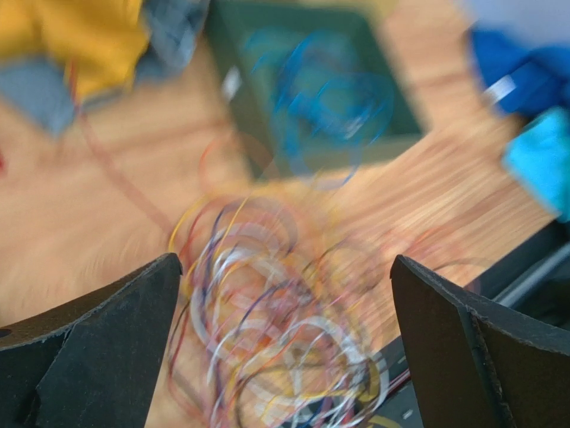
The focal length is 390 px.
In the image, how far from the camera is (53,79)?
333 mm

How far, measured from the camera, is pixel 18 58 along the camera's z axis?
312 millimetres

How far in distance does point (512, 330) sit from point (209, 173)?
1.040ft

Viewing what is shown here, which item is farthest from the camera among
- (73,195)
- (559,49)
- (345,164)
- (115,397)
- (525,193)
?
(559,49)

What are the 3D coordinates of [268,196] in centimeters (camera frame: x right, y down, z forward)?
(-1.6, -1.7, 38.2)

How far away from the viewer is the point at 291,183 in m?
0.40

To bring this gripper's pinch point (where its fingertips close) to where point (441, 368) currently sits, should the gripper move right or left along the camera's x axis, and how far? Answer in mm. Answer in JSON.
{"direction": "right", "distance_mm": 42}

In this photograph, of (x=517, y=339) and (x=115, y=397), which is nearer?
(x=517, y=339)

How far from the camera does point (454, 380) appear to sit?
93 millimetres

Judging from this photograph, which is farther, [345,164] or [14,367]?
[345,164]

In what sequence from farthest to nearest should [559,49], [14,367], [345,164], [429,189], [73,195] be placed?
[559,49] > [429,189] > [345,164] > [73,195] > [14,367]

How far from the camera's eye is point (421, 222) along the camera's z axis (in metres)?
0.45

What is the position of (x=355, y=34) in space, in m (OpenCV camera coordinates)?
(0.089, -0.226, 0.484)

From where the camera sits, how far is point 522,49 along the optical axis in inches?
25.11

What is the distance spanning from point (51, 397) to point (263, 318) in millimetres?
267

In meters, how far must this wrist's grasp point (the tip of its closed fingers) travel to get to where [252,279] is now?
0.19

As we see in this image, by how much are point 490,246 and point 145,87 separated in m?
0.44

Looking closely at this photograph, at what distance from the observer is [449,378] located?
0.317 feet

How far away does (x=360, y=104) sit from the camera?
1.574 feet

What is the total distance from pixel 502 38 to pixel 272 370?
0.65 metres

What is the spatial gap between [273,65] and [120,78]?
18.7cm

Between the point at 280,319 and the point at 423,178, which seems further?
the point at 423,178

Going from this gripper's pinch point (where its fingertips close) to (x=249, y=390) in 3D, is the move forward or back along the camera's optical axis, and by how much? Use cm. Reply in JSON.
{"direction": "forward", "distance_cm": 15.7}

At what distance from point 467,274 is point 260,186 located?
0.883 ft

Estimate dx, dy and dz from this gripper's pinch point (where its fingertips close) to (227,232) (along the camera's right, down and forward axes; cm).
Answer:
(-5.2, -0.4, 19.9)

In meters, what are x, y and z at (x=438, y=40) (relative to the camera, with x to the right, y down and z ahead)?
(0.252, -0.285, 0.629)

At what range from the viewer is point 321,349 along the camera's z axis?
13.49 inches
